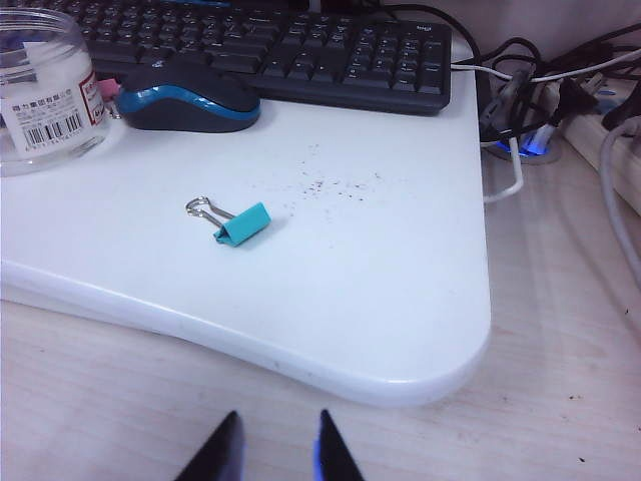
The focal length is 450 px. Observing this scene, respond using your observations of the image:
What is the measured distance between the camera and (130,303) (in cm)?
20.4

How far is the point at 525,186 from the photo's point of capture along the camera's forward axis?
390mm

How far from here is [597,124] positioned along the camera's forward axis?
1.353 feet

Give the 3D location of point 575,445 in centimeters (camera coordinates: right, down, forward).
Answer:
(11.9, 9.9, 21.8)

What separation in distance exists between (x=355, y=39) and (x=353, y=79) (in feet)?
0.240

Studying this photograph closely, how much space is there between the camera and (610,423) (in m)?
0.228

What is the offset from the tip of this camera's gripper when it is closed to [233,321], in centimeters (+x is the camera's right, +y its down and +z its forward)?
(-3.1, -0.2, 10.1)

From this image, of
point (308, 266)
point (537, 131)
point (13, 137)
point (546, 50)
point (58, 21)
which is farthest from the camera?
point (546, 50)

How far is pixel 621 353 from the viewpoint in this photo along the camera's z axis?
26.1 centimetres

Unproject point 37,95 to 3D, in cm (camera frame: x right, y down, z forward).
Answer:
(-15.9, -7.9, 25.2)

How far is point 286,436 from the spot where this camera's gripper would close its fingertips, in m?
0.134

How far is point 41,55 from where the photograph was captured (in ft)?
0.815

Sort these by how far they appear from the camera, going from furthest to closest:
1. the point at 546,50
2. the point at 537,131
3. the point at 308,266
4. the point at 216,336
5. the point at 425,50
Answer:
the point at 546,50, the point at 537,131, the point at 425,50, the point at 308,266, the point at 216,336

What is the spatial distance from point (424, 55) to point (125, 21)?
0.883ft

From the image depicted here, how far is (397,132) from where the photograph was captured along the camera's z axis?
333 mm

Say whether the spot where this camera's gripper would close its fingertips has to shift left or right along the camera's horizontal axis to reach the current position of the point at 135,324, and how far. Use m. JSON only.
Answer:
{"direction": "left", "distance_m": 0.081}

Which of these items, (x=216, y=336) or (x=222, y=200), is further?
(x=222, y=200)

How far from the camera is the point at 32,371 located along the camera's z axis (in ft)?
0.784

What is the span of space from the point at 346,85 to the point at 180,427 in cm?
25.9

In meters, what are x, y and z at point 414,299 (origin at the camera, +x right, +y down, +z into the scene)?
(0.041, 0.028, 0.210)

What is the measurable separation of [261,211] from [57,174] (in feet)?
0.442

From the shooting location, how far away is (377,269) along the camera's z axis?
0.224m

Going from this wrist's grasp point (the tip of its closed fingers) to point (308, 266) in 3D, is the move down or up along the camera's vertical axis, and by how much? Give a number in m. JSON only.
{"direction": "up", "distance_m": 0.024}

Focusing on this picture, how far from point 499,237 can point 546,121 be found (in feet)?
0.565

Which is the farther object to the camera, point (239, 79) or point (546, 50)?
point (546, 50)

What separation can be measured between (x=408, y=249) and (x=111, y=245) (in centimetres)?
15.0
